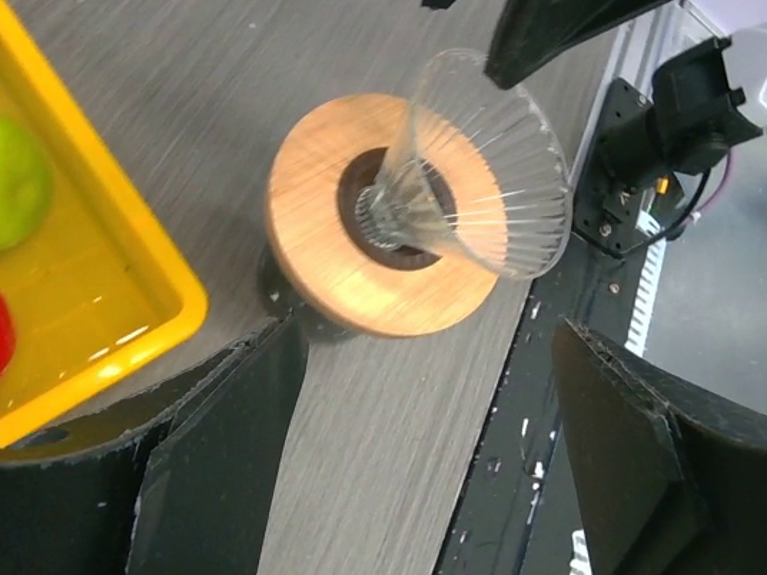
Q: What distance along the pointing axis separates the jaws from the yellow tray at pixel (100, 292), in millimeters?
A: 112 mm
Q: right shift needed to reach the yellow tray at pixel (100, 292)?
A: No
